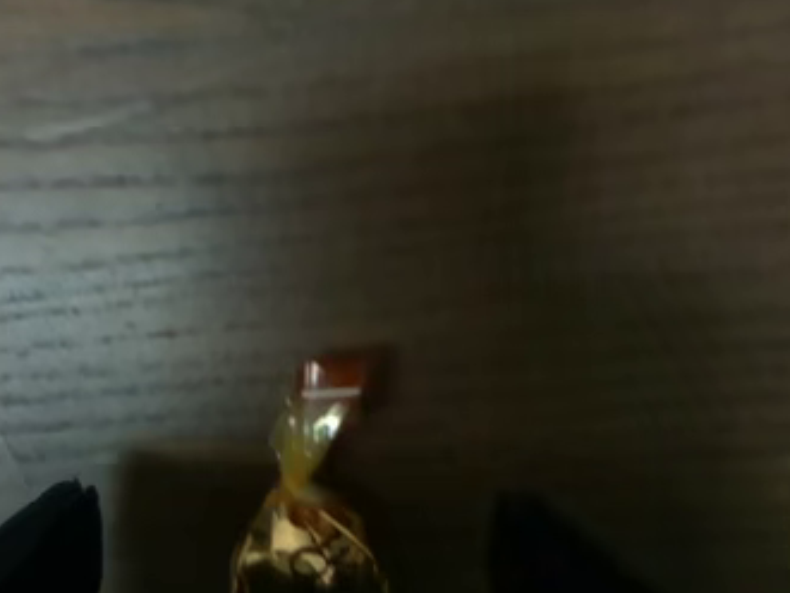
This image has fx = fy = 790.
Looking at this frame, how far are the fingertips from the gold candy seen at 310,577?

0.4 in

